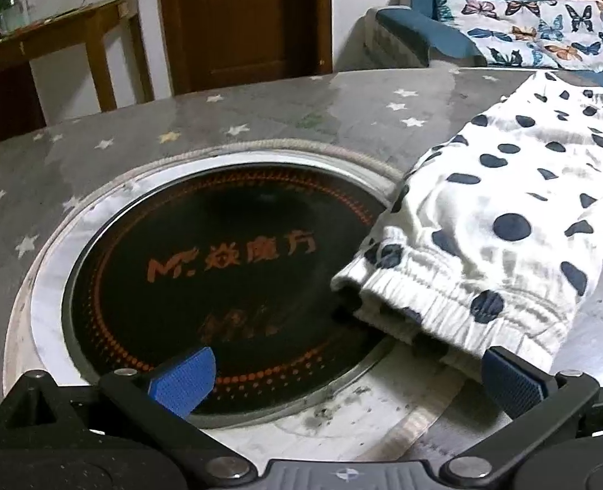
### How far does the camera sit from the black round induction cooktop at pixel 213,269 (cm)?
25.6

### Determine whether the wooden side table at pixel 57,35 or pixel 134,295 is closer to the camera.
pixel 134,295

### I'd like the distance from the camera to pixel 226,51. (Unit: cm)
213.1

